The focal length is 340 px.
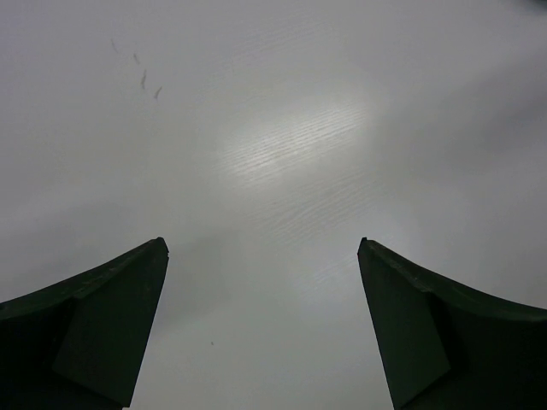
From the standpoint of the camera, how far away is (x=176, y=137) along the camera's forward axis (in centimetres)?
32.9

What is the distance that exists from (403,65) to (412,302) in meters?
0.37

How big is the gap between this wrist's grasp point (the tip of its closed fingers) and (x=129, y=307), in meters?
0.06

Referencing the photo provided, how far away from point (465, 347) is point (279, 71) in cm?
33.3

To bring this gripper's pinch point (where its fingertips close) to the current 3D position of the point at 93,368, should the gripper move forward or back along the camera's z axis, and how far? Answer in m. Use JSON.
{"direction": "back", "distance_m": 0.059}

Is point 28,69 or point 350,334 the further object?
point 350,334

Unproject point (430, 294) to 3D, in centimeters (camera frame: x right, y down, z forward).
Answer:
(3.9, 2.3, 8.4)

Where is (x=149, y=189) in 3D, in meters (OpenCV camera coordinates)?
(-0.124, -0.016, 0.326)

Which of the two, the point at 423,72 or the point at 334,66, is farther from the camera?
the point at 423,72

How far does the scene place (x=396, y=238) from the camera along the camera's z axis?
397 mm

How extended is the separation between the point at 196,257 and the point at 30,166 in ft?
0.56

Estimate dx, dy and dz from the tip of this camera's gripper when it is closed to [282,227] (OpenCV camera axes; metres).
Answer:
(0.013, 0.005, 0.212)

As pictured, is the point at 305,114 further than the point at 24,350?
Yes

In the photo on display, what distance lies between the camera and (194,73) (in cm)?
33.0

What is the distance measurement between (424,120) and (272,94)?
0.616ft

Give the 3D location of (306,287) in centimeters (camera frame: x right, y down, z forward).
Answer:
(3.3, 9.1, 37.2)

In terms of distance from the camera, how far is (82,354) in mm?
85

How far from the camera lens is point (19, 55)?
0.29 m

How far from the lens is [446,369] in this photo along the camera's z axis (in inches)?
2.93

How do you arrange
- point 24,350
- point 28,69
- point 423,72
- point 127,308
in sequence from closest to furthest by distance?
point 24,350 < point 127,308 < point 28,69 < point 423,72

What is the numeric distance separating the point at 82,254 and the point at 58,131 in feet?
0.38

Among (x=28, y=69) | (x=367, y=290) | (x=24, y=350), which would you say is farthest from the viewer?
(x=28, y=69)

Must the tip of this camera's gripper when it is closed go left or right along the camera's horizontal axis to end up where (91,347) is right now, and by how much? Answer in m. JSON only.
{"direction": "left", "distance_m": 0.043}

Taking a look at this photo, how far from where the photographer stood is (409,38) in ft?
1.27

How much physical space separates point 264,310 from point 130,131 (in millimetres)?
227

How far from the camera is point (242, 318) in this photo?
0.36 metres

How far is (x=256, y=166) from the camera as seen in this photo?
351 millimetres
